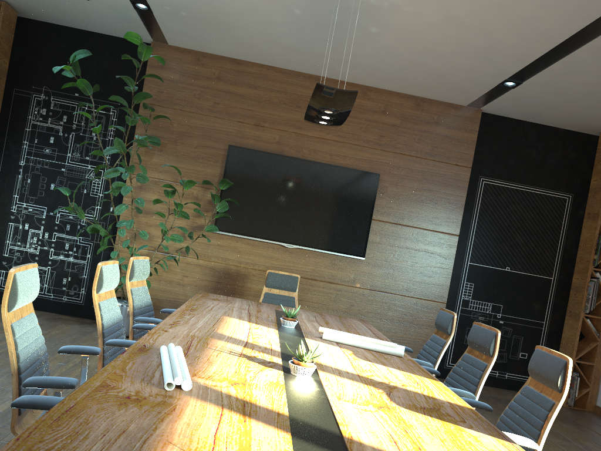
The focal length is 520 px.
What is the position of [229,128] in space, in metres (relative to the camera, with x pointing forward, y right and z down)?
(6.82, -0.94, -1.59)

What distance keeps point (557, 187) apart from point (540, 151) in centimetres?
56

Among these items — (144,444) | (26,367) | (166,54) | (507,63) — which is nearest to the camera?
(144,444)

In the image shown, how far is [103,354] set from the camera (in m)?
3.30

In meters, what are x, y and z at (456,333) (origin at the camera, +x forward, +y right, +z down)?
(7.18, 2.16, 1.16)

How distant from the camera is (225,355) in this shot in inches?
111

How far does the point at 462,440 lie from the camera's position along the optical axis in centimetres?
212

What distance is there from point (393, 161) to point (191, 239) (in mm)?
2871

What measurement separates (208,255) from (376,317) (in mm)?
2393

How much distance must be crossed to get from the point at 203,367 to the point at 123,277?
12.9ft

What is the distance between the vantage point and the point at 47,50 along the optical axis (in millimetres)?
6746

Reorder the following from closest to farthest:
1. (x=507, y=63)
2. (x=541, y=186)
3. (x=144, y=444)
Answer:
(x=144, y=444) → (x=507, y=63) → (x=541, y=186)

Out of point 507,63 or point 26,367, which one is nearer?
point 26,367

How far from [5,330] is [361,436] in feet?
5.42

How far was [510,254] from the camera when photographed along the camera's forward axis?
7.21 meters

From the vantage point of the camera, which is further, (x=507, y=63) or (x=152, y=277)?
(x=152, y=277)

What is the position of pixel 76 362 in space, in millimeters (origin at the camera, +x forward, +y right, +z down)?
(4880, -2102, 1061)

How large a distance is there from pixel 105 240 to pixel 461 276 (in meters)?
4.68

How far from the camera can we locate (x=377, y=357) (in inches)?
140

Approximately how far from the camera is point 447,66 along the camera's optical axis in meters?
5.79

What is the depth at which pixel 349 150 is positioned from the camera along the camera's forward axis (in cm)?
693

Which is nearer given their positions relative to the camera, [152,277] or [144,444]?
[144,444]

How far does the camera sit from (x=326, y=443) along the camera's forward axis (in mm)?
1822
